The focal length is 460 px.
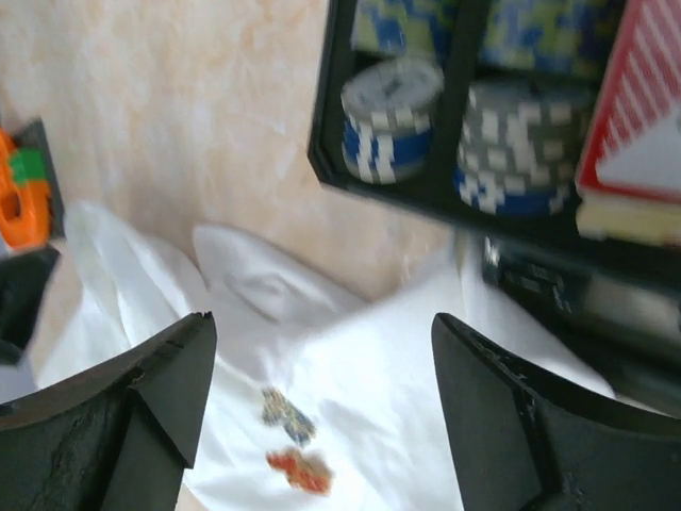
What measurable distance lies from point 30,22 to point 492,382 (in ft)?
1.824

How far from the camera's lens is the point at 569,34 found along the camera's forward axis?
0.126 meters

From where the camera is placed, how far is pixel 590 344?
0.593 feet

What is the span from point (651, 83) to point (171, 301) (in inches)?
11.25

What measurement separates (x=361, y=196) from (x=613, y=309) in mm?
109

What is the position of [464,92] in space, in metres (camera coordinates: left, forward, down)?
(-0.043, 0.160, -0.056)

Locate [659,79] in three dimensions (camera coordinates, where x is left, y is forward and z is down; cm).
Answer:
(-7.5, 10.9, -4.1)

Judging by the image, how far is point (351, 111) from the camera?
0.180 meters

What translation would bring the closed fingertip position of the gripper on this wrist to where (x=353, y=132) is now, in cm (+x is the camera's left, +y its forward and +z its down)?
(-1.2, 3.3, -7.0)

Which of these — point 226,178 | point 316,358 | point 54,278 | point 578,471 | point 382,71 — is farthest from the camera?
point 54,278

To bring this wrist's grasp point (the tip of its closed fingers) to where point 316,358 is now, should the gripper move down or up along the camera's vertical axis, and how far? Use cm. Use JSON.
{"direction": "down", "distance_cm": 3.1}

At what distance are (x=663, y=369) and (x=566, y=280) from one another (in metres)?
0.054

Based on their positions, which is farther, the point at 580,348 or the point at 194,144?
the point at 194,144

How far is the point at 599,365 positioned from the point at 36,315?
0.324 m

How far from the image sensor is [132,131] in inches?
14.95

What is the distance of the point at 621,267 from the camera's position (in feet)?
0.457

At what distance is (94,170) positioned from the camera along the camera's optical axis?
431 mm

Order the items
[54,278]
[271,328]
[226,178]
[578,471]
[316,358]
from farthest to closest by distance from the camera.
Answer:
[54,278]
[226,178]
[271,328]
[316,358]
[578,471]

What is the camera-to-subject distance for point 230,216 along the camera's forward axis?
0.326 meters

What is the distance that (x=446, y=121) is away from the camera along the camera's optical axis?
0.545ft

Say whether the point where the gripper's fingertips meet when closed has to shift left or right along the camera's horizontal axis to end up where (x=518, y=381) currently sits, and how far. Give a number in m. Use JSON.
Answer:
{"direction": "right", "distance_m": 0.041}

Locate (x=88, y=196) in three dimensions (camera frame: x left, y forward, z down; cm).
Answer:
(24.8, 44.7, -5.8)

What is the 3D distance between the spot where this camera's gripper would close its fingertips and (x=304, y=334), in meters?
0.111

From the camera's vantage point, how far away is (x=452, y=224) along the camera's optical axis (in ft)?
0.561

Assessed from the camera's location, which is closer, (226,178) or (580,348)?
(580,348)

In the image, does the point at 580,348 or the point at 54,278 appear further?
the point at 54,278

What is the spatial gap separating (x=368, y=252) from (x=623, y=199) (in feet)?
0.511
